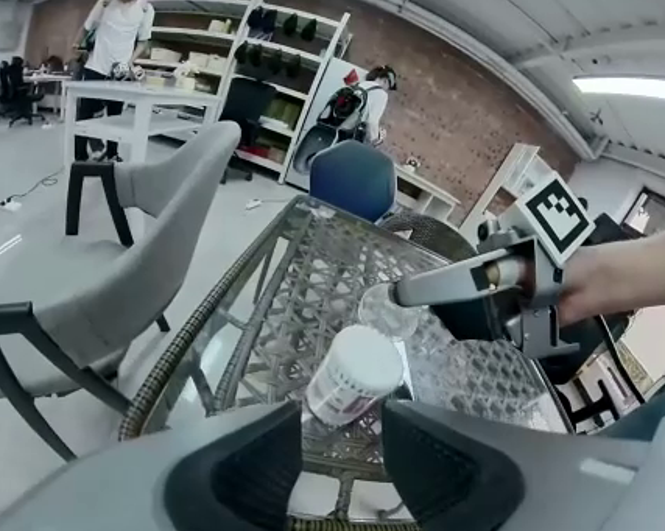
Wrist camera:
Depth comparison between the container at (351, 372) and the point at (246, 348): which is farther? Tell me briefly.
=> It would be the point at (246, 348).
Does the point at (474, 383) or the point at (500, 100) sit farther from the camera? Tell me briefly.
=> The point at (500, 100).
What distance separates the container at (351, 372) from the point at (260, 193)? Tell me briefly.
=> Roughly 2.40 meters.
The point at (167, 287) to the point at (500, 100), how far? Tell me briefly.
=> It's about 4.02 meters.
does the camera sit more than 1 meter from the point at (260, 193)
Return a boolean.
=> True
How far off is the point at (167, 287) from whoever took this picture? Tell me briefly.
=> About 0.30 meters.
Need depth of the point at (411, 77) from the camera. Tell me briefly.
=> 2.48 meters.
